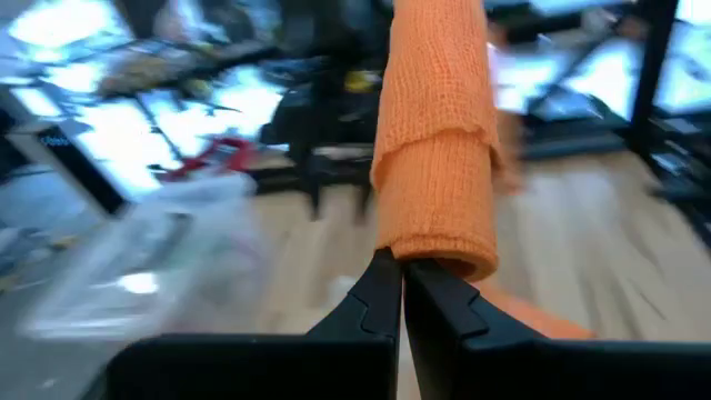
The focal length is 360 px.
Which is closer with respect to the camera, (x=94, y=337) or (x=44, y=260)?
(x=94, y=337)

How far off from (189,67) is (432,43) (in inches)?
91.10

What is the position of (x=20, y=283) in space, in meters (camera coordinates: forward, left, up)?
(2.400, 2.282, -0.541)

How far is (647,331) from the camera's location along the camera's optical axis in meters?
0.360

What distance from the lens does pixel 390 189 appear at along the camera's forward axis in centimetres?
11.0

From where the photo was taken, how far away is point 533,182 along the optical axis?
1.848 ft

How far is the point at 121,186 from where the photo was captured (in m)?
1.695

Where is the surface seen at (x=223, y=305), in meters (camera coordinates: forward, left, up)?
(0.489, 0.184, -0.138)

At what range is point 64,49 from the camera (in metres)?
3.668

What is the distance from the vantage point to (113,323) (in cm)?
36.3

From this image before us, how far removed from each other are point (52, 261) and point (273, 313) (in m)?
2.862

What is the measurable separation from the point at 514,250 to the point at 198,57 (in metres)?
2.195

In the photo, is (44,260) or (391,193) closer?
(391,193)

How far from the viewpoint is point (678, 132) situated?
527 mm

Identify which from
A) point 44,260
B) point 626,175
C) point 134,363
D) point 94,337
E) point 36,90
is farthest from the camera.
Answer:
point 36,90

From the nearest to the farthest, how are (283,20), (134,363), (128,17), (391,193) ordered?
(134,363)
(391,193)
(283,20)
(128,17)

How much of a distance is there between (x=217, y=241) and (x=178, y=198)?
0.133 metres

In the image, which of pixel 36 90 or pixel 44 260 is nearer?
pixel 44 260

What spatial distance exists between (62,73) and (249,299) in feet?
15.242

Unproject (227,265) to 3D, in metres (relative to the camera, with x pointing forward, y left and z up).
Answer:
(0.504, 0.185, -0.086)

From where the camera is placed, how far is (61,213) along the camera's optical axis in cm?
303.4

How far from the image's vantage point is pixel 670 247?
1.376ft

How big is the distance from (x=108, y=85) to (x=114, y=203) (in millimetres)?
1005
